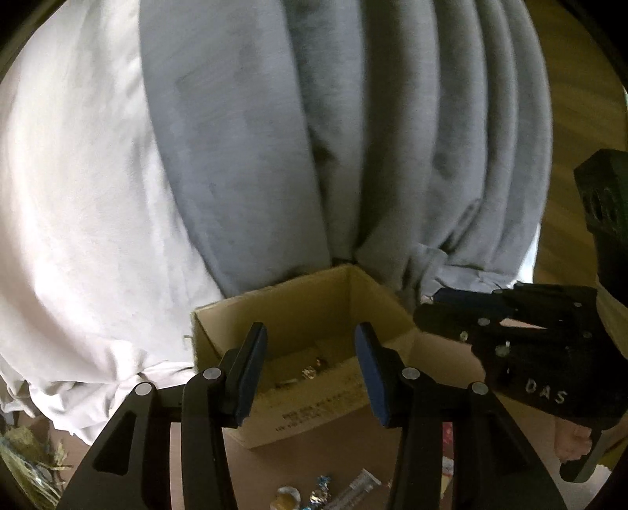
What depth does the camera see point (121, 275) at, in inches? Point (121, 275) sits about 7.2 inches away.
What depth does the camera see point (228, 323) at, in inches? Point (228, 323) sits about 12.0 inches away.
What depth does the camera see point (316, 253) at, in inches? Point (316, 253) sits about 12.0 inches away.
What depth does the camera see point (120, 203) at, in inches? Point (120, 203) sits about 6.4 inches away.
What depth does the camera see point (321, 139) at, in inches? Point (321, 139) sits about 8.9 inches away.
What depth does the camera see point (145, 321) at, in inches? Point (145, 321) sits about 8.7 inches away.
